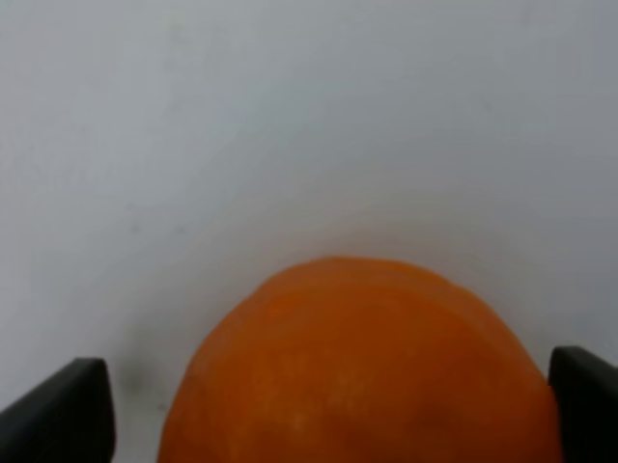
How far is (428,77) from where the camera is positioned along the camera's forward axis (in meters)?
0.121

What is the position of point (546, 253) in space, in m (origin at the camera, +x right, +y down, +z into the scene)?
(0.054, 0.004, 0.132)

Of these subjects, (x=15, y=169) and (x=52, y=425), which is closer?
(x=52, y=425)

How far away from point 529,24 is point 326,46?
0.135 ft

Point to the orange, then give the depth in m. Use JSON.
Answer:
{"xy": [357, 367], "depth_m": 0.086}

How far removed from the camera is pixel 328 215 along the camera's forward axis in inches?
5.03

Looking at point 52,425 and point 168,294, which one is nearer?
point 52,425

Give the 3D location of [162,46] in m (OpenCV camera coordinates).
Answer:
(-0.029, -0.038, 0.117)

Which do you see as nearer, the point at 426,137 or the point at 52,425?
the point at 52,425

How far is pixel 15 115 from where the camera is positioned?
0.390ft

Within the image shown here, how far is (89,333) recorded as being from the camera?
0.132m

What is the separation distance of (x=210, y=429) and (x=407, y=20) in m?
0.086

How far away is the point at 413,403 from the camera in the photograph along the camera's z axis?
8.5 centimetres

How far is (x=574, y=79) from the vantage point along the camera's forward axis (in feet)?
0.401

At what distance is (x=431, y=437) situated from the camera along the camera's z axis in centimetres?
8.5

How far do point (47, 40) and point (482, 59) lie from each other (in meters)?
0.087

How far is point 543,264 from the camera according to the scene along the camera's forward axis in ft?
0.437
